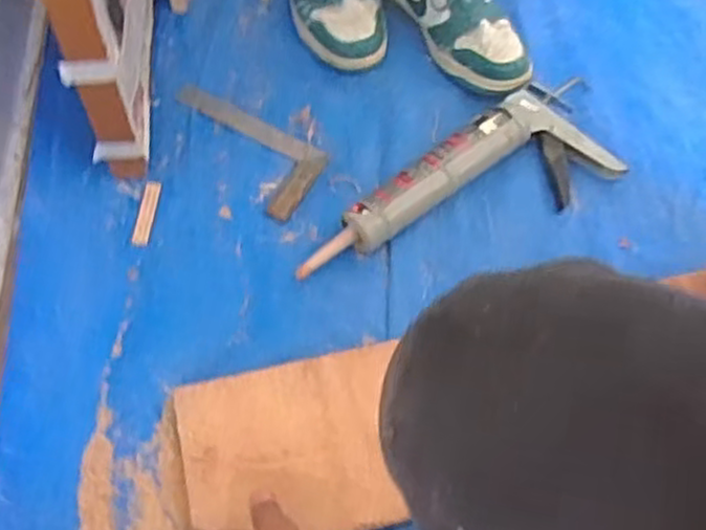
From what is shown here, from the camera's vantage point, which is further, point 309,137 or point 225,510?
point 309,137

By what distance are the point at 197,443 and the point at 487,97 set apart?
49.7cm

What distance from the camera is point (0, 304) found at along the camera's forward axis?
2.542 feet

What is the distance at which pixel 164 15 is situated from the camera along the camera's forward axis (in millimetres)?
937

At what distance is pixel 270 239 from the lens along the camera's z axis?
32.40 inches

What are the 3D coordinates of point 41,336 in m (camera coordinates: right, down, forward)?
(-0.295, 0.067, 0.714)

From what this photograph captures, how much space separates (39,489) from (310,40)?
0.578m

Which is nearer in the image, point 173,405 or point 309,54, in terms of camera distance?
point 173,405

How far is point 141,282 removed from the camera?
2.596 ft

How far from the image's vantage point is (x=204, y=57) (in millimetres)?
910

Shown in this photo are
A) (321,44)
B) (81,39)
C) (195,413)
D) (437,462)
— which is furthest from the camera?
(321,44)

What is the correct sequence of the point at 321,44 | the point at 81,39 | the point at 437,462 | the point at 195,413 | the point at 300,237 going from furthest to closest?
the point at 321,44
the point at 300,237
the point at 195,413
the point at 81,39
the point at 437,462

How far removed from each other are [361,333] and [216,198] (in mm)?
221

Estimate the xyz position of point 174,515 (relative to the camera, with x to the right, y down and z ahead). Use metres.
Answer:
(-0.160, 0.222, 0.685)

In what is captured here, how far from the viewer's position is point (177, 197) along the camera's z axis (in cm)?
84.2

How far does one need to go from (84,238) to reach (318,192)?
253 mm

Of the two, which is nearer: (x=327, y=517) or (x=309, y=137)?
(x=327, y=517)

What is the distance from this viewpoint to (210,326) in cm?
77.0

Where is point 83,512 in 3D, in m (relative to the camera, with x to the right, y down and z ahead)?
(-0.244, 0.223, 0.689)

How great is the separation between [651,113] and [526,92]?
0.152 m

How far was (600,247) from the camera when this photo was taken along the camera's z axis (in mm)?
840

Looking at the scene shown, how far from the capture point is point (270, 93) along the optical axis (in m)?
0.901

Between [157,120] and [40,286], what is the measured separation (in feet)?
0.786
